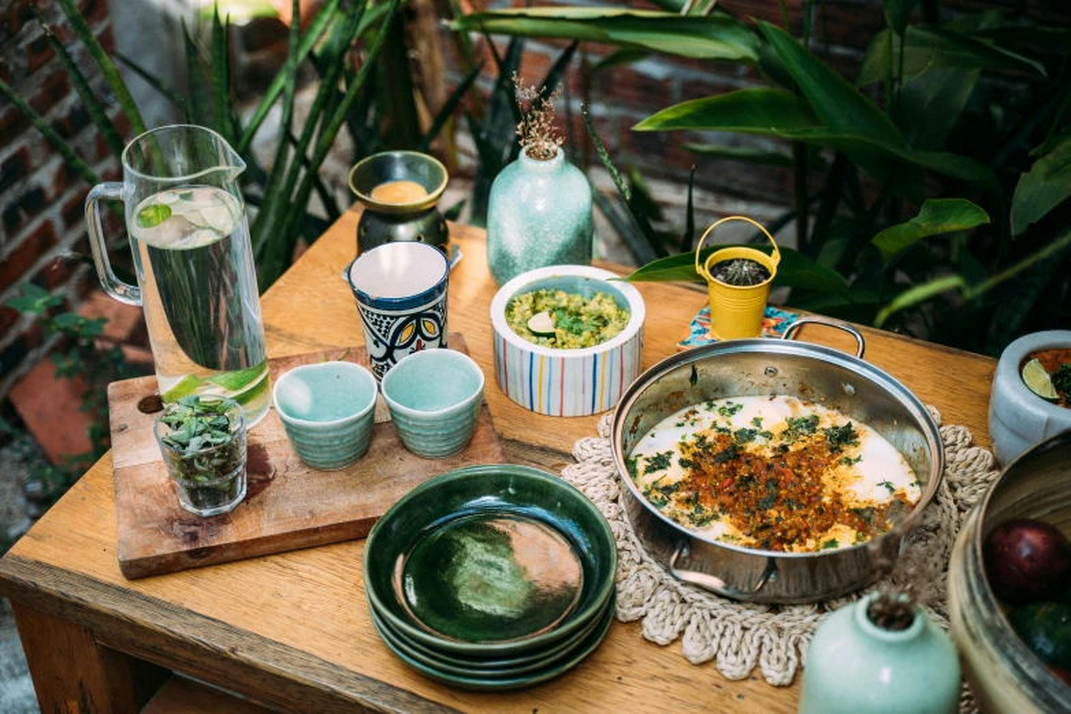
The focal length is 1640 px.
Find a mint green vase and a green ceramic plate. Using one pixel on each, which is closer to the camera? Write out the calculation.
Mint green vase: at (878, 666), depth ~ 117.0 cm
Green ceramic plate: at (490, 561), depth ~ 139.8 cm
Comparison: 117.0 < 139.8
Closer: mint green vase
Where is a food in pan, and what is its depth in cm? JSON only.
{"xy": [774, 475], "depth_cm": 143.8}
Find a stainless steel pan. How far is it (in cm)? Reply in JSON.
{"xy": [780, 380], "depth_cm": 153.3}
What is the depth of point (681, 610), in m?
1.365
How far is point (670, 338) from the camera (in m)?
1.686
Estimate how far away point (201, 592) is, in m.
1.402
